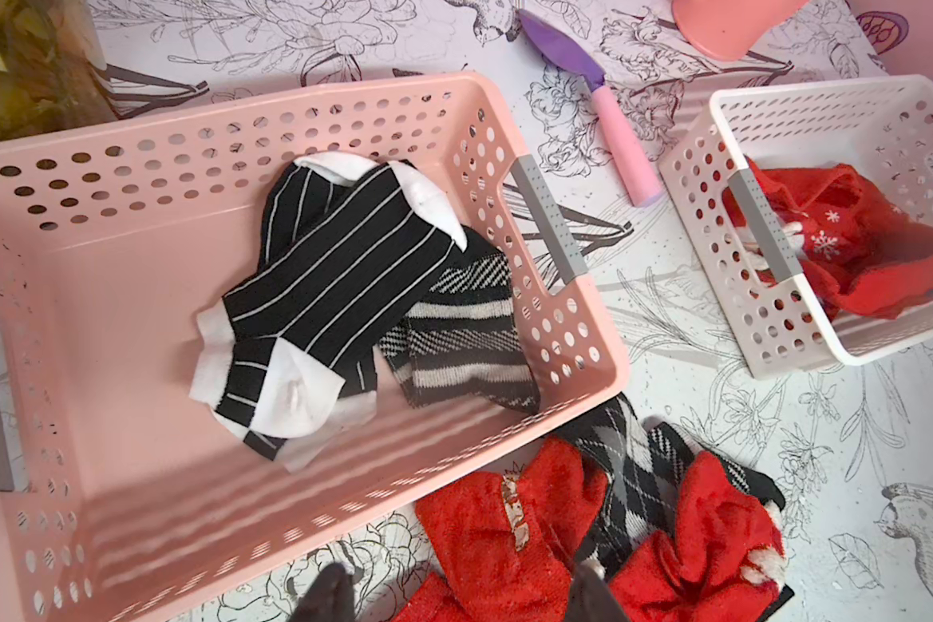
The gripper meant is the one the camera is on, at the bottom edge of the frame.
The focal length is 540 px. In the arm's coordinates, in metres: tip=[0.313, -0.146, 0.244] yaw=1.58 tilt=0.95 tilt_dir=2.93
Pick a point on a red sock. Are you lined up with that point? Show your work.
Red sock: pixel (698, 584)
Going straight down, the gripper lands at: (340, 575)
Gap right in the picture ≈ 0.198 m
Gap up in the picture ≈ -0.006 m
Picture right, in the arm's axes = (cos(yaw), sin(yaw)) = (cos(1.58), sin(1.58)) = (-0.009, 1.000)
Picture up, in the arm's axes = (-sin(yaw), cos(yaw)) = (-1.000, -0.009)
Move = gap right · picture right + gap up · picture up = 0.198 · (-0.009, 1.000) + (-0.006) · (-1.000, -0.009) = (0.004, 0.198) m
Target = tip + move = (0.313, -0.146) + (0.004, 0.198) = (0.317, 0.052) m
Length of the move = √(0.004² + 0.198²) = 0.198 m
Lined up (within 0.02 m)? 0.198 ≥ 0.02, so no
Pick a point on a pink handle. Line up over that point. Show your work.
Pink handle: pixel (640, 178)
Going straight down, the gripper lands at: (340, 575)
Gap right in the picture ≈ 0.215 m
Gap up in the picture ≈ 0.274 m
Picture right, in the arm's axes = (cos(yaw), sin(yaw)) = (cos(1.58), sin(1.58)) = (-0.009, 1.000)
Picture up, in the arm's axes = (-sin(yaw), cos(yaw)) = (-1.000, -0.009)
Move = gap right · picture right + gap up · picture up = 0.215 · (-0.009, 1.000) + 0.274 · (-1.000, -0.009) = (-0.276, 0.213) m
Target = tip + move = (0.313, -0.146) + (-0.276, 0.213) = (0.037, 0.067) m
Length of the move = √((-0.276)² + 0.213²) = 0.349 m
Lined up before the move (within 0.02 m)? 0.349 ≥ 0.02, so no
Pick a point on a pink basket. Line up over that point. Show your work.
Pink basket: pixel (92, 231)
Going straight down, the gripper lands at: (340, 575)
Gap right in the picture ≈ -0.160 m
Gap up in the picture ≈ 0.170 m
Picture right, in the arm's axes = (cos(yaw), sin(yaw)) = (cos(1.58), sin(1.58)) = (-0.009, 1.000)
Picture up, in the arm's axes = (-sin(yaw), cos(yaw)) = (-1.000, -0.009)
Move = gap right · picture right + gap up · picture up = -0.160 · (-0.009, 1.000) + 0.170 · (-1.000, -0.009) = (-0.169, -0.162) m
Target = tip + move = (0.313, -0.146) + (-0.169, -0.162) = (0.144, -0.308) m
Length of the move = √((-0.169)² + (-0.162)²) = 0.234 m
Lined up before the move (within 0.02 m)? 0.234 ≥ 0.02, so no
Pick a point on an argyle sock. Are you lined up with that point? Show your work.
Argyle sock: pixel (453, 351)
Going straight down, the gripper lands at: (340, 575)
Gap right in the picture ≈ 0.056 m
Gap up in the picture ≈ 0.118 m
Picture right, in the arm's axes = (cos(yaw), sin(yaw)) = (cos(1.58), sin(1.58)) = (-0.009, 1.000)
Picture up, in the arm's axes = (-sin(yaw), cos(yaw)) = (-1.000, -0.009)
Move = gap right · picture right + gap up · picture up = 0.056 · (-0.009, 1.000) + 0.118 · (-1.000, -0.009) = (-0.119, 0.055) m
Target = tip + move = (0.313, -0.146) + (-0.119, 0.055) = (0.194, -0.091) m
Length of the move = √((-0.119)² + 0.055²) = 0.131 m
Lined up (within 0.02 m)? 0.131 ≥ 0.02, so no
